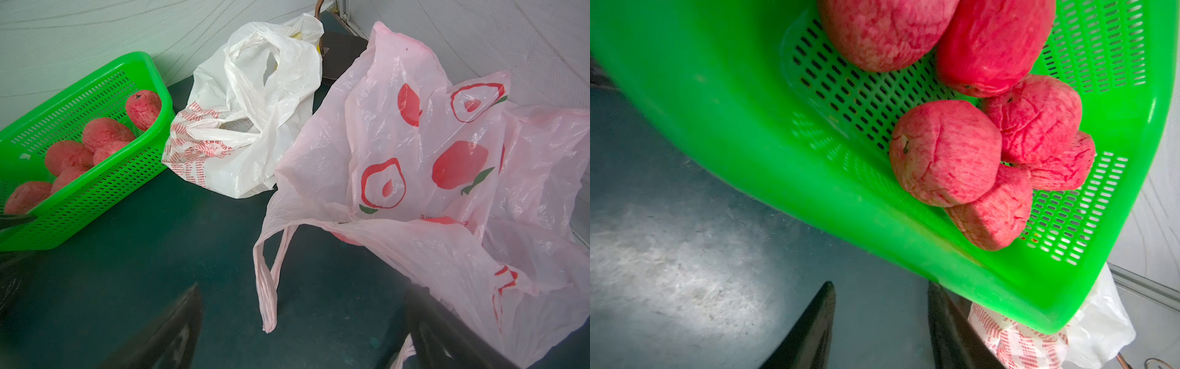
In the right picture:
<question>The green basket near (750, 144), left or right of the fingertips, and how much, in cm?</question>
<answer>left 3.5 cm</answer>
